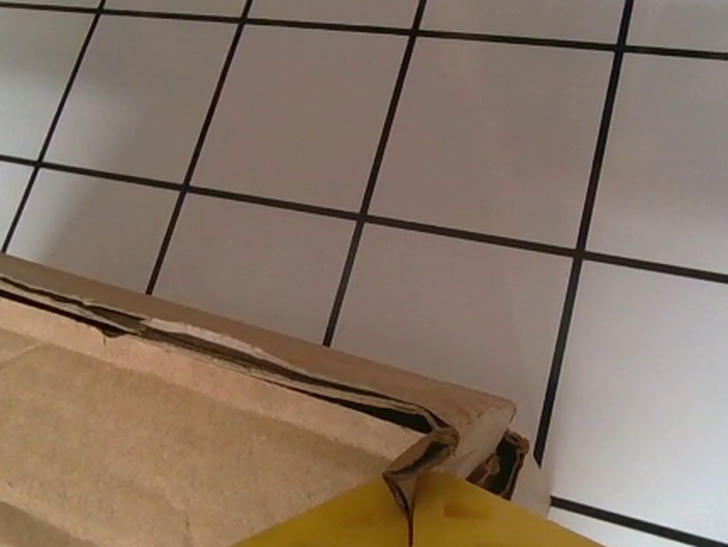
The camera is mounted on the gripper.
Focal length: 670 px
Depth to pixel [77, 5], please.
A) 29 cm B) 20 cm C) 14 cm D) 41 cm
D)
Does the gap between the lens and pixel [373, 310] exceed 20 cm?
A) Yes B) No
A)
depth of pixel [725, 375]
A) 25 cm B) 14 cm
A)
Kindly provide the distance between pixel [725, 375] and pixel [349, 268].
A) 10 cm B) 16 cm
B)
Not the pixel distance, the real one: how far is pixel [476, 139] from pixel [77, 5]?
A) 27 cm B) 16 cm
A)
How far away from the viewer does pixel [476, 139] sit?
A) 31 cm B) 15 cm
A)
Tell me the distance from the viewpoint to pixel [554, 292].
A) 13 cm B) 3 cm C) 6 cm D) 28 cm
D)
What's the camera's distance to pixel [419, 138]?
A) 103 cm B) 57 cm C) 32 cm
C)
